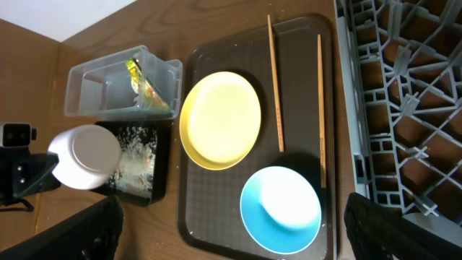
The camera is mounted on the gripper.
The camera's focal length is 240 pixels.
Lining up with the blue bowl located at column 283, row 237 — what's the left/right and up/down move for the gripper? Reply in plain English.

3.2 inches to the right and 8.7 inches down in the end effector's frame.

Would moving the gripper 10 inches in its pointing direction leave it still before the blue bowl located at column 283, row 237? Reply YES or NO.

NO

